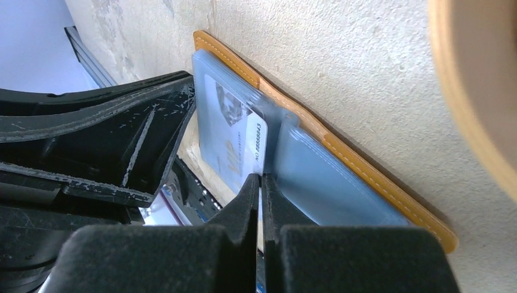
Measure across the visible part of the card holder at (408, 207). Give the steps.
Real size ≈ 15.9 cm
Edge pixels: (194, 33), (456, 246)
Size in pixels = √((456 - 194)² + (246 - 33)²) = 338 px
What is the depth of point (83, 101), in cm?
14.7
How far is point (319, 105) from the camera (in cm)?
11.1
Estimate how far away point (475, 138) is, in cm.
3.5
